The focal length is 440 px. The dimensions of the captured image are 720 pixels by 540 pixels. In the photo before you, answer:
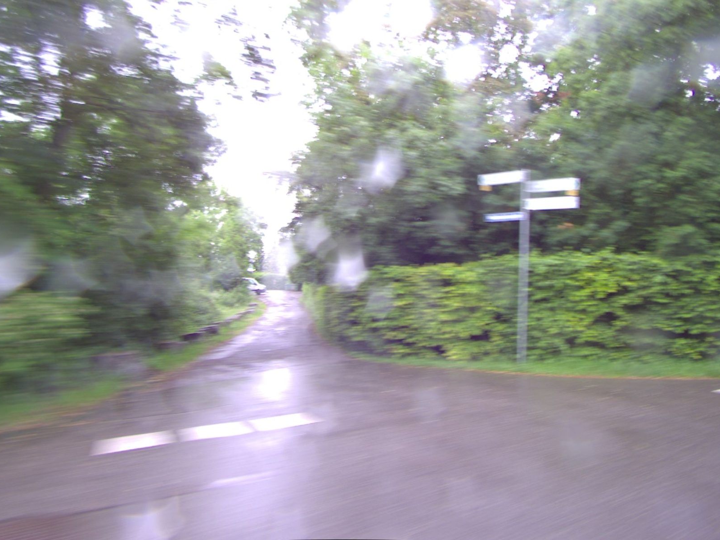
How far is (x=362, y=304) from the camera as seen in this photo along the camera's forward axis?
11331 millimetres

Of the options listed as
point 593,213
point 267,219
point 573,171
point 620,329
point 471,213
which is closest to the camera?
point 573,171

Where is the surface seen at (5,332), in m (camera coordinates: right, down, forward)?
(-4.18, 0.71, 5.10)

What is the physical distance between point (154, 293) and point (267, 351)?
161 inches

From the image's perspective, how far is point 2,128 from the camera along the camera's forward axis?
16.8 ft

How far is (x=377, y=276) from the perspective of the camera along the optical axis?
10840 millimetres

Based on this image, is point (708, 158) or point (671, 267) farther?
point (708, 158)

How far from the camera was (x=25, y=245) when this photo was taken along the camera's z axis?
5.85m

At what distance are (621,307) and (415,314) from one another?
13.1 feet

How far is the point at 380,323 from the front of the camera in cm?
1061

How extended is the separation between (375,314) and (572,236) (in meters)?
4.50

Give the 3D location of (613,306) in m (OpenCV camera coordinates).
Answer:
(4.76, 0.66, 8.48)

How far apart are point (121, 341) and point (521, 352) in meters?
10.0

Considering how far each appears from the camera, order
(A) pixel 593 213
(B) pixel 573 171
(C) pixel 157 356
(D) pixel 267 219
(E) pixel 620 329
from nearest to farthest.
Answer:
1. (B) pixel 573 171
2. (E) pixel 620 329
3. (A) pixel 593 213
4. (C) pixel 157 356
5. (D) pixel 267 219

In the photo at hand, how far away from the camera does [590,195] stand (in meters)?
9.64

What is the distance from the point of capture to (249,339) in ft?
51.5

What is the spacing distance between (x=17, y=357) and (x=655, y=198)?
11211mm

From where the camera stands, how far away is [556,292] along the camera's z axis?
879 centimetres

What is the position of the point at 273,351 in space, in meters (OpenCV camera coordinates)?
(-2.29, 2.07, 11.60)

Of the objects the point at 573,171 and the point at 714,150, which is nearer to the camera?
the point at 573,171

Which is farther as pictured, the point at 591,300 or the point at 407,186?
the point at 407,186

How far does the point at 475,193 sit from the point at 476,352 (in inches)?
146

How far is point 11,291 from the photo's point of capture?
5.82 meters
